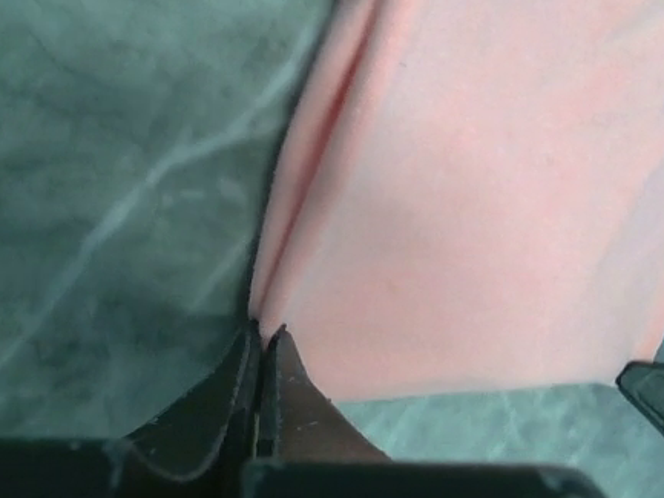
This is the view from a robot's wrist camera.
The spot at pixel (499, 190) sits 19 centimeters from the camera.
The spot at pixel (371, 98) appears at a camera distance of 14 centimeters.
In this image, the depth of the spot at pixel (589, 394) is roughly 31 centimeters.
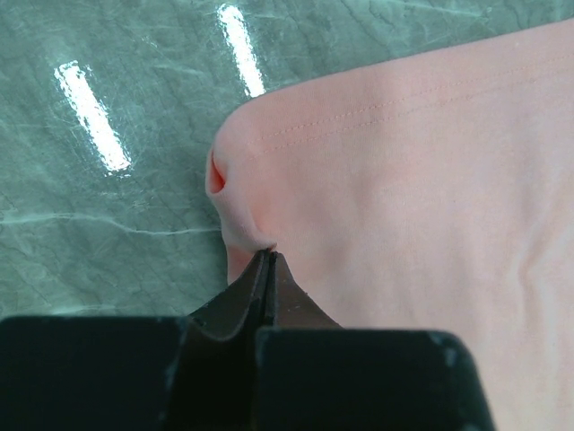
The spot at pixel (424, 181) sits 18 centimeters from the camera.
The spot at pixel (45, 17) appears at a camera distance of 12 centimeters.
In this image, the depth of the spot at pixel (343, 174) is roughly 17 centimeters.
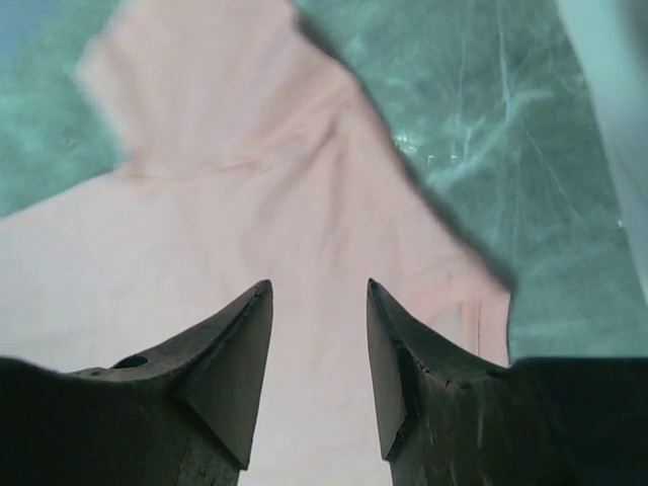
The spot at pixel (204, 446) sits 7 centimeters from the camera.
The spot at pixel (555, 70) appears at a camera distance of 20 centimeters.
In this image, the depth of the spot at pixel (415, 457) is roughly 7 centimeters.
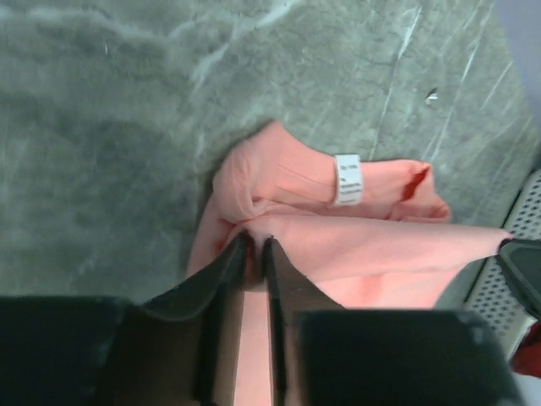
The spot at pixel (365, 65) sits 19 centimeters from the camera.
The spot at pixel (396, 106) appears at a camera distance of 23 centimeters.
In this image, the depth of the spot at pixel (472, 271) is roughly 51 centimeters.
